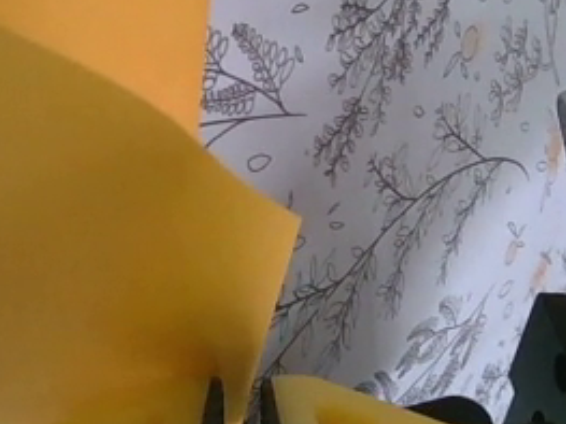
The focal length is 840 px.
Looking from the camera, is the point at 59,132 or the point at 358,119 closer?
the point at 59,132

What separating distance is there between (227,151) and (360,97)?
1.68 inches

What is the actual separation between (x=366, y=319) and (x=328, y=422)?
0.379ft

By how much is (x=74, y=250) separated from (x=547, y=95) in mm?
215

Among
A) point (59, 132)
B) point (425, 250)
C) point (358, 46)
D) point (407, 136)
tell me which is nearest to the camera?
point (59, 132)

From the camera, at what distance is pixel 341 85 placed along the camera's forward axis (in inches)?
6.33

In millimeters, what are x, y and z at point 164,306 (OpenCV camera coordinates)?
(-12, 10, 88)

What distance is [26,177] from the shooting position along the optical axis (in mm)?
80

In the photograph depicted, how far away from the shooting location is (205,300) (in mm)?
88

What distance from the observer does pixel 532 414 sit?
0.534 feet

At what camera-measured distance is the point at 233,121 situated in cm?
13.5

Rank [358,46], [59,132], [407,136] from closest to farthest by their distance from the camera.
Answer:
[59,132] < [358,46] < [407,136]

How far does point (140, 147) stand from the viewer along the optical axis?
0.265 feet

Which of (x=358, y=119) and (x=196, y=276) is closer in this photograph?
(x=196, y=276)

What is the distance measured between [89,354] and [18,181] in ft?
0.07

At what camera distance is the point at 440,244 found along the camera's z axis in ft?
0.73

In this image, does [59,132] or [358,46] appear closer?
[59,132]

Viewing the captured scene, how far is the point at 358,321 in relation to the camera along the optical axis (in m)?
0.19

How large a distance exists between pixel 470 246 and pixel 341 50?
0.336 ft

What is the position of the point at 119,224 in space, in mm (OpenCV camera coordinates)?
(-16, 1, 84)

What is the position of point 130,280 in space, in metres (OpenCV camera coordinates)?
(-0.016, 0.007, 0.087)

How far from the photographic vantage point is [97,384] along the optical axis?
9.6 centimetres

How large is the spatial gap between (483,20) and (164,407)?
0.16m
